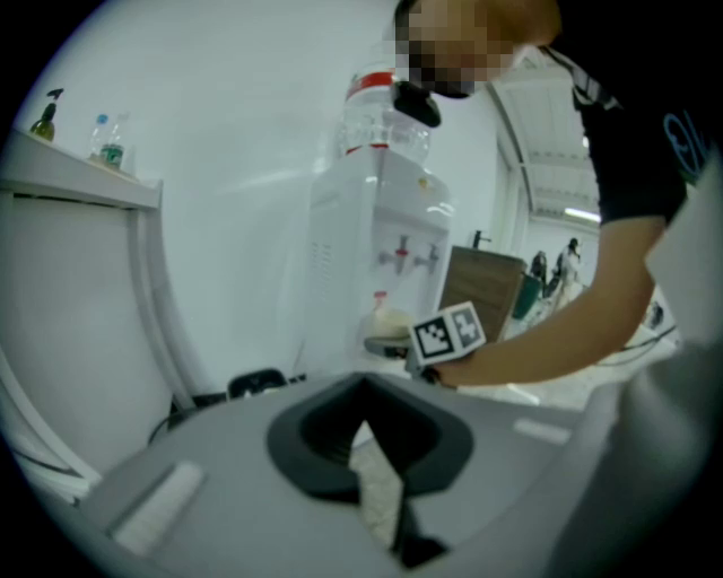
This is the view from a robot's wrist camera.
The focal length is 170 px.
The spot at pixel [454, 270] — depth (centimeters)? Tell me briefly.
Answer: The spot at pixel [454, 270] is at a depth of 115.7 centimeters.
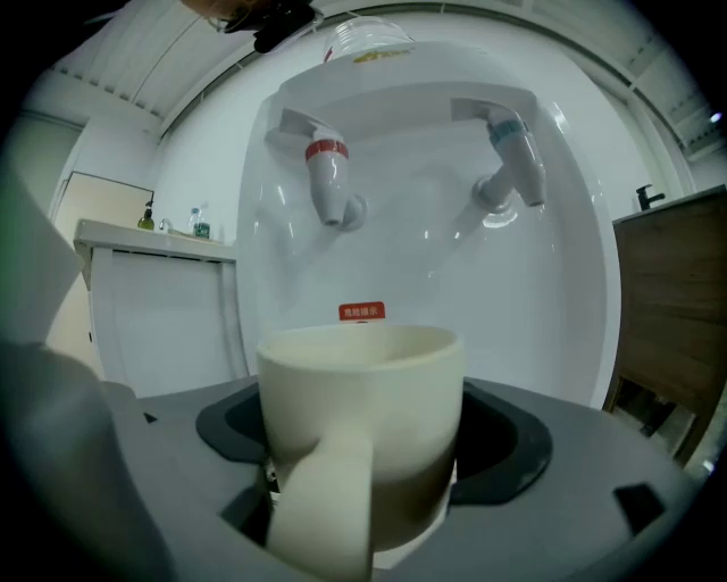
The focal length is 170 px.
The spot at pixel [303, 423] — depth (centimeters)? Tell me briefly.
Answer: The spot at pixel [303, 423] is at a depth of 6.9 centimeters.
